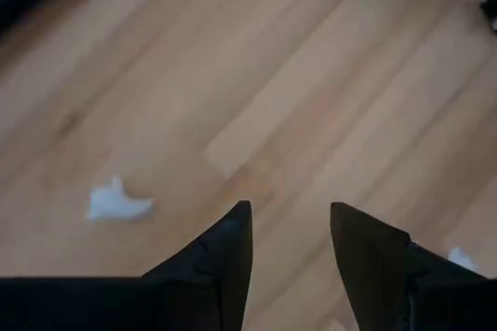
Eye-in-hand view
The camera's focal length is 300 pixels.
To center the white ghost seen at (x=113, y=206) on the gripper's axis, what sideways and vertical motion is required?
Go 9.5 cm left and 2.1 cm down.

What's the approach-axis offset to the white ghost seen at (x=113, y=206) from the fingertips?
Around 4.8 cm forward.

